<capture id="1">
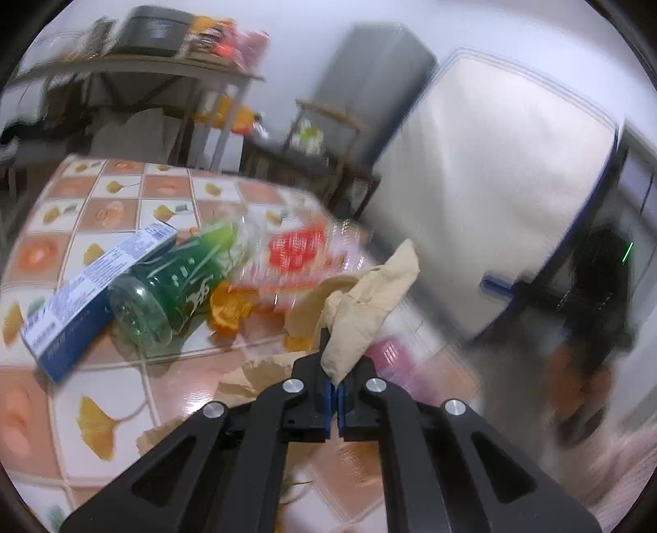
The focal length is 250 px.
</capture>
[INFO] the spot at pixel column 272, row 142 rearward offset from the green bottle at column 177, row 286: 41 in
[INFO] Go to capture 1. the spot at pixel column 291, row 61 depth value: 59 in
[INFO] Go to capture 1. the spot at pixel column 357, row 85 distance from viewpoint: 57 in
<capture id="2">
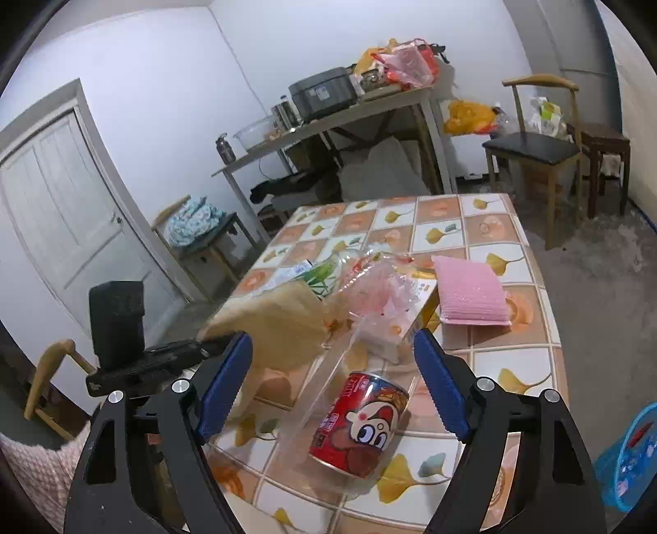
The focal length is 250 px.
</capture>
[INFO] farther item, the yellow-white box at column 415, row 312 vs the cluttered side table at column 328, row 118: the cluttered side table
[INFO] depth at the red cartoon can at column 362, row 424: 6 in
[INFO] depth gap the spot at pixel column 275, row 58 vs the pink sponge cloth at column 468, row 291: 55 in
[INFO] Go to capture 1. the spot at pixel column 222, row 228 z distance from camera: 9 in
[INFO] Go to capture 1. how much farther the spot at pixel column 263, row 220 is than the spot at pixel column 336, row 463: 10 in
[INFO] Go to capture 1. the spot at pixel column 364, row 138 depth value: 70 in
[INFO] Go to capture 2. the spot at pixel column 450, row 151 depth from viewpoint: 53 in
